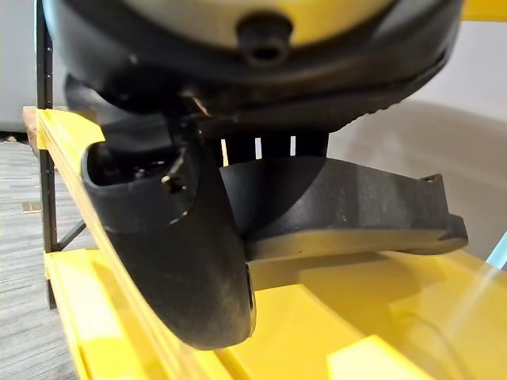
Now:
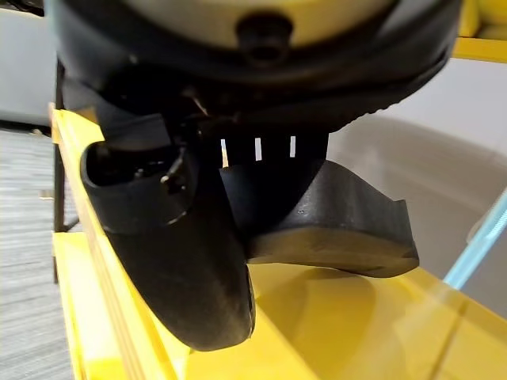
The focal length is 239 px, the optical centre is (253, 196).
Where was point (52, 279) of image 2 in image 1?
[47, 305]
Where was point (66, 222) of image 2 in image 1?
[59, 240]
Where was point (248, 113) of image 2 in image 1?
on the gripper
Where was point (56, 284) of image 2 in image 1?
[53, 309]
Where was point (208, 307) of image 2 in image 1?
on the gripper
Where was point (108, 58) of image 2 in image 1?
on the gripper
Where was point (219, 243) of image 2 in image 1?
on the gripper
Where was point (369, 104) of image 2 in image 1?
on the gripper
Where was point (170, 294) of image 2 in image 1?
on the gripper
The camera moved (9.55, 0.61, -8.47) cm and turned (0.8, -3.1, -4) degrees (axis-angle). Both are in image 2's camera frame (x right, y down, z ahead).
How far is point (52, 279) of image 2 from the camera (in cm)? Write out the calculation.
Match in image 1: (47, 305)
Lens distortion: small
Without the rotation = (47, 305) rotated by (-0.8, 3.1, 4) degrees = (61, 290)
Disparity in y = 290 - 279 = 11 px
Pixels from centre = 290 - 196 = 94 px
Depth = (focal length * move down - pixels from centre * move ahead) / disparity = (239 * 0.61 - 94 * (-8.47)) / 11 = (145.79 - (-796.18)) / 11 = 941.97 / 11 = 85.6 cm
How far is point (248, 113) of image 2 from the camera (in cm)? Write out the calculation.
Match in image 1: it moves with the camera, so can't triangulate
Depth: about 6.3 cm
